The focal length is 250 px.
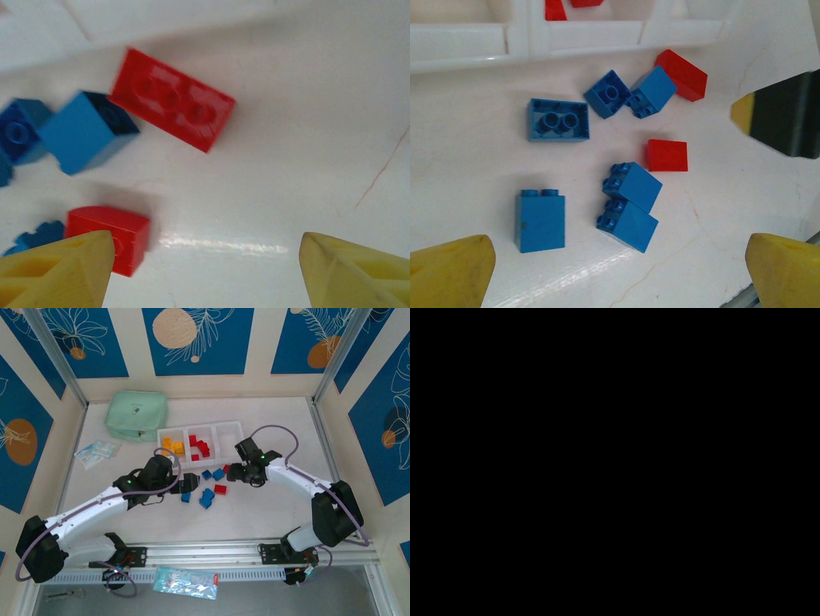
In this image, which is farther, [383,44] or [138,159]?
[138,159]

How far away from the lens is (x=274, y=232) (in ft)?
0.506

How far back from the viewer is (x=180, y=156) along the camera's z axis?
0.159 metres

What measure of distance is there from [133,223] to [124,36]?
10.6 cm

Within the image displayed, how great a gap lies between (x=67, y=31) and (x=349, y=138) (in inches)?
6.08

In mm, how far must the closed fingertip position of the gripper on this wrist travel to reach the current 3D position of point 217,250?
76

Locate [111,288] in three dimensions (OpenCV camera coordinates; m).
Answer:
(-0.068, 0.099, 0.185)

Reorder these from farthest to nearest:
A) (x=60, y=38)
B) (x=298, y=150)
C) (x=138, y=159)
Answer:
(x=138, y=159) > (x=298, y=150) > (x=60, y=38)

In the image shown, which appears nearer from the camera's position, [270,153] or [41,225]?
[270,153]

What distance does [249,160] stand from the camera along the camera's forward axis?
15.1 centimetres

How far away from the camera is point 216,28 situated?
0.470 feet

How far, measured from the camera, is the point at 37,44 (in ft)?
0.411

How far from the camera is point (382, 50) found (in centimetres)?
12.9

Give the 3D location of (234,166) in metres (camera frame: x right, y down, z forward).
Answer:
(0.018, 0.008, 0.153)

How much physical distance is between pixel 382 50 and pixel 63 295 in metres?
0.169

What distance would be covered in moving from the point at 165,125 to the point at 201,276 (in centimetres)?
10.5

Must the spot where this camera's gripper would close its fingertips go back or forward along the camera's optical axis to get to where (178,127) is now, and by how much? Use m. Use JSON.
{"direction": "forward", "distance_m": 0.040}

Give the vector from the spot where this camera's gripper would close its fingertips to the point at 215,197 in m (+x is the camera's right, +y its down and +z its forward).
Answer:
(0.006, -0.006, 0.065)

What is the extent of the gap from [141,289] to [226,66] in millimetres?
163

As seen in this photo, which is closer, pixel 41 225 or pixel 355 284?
pixel 355 284

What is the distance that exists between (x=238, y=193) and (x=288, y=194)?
0.098 ft

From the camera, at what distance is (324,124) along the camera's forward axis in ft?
0.457

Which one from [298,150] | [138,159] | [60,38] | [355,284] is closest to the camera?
[355,284]

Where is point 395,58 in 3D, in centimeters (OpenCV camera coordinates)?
(9.8, -4.9, 12.8)

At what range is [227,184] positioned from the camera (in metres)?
0.156

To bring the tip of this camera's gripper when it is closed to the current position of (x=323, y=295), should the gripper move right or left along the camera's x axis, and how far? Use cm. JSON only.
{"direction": "right", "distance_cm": 3.6}

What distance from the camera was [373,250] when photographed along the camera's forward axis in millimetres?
75
